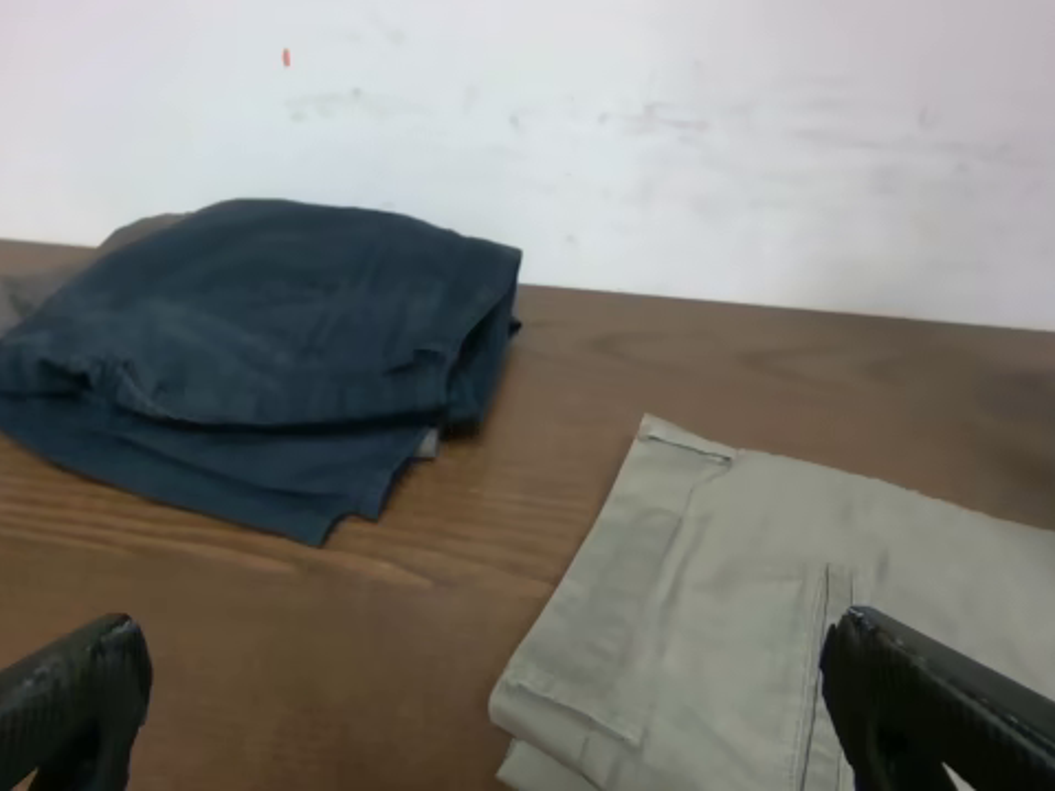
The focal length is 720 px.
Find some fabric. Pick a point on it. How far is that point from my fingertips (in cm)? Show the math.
Where the fingertips would meet: at (480, 649), depth: about 9.5 cm
Fabric: at (242, 365), depth: about 38.9 cm
Ahead = object depth - fingertip depth = 38.9 - 9.5 = 29.4 cm
Right of the fingertips: about -13.3 cm
Down from the fingertips: about -5.0 cm
Total distance = sqrt(ahead^2 + right^2 + down^2) = sqrt(29.4^2 + (-13.3)^2 + (-5.0)^2) = 32.7 cm
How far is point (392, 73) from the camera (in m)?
0.541
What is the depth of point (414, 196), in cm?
58.9
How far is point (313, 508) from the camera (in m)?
0.350
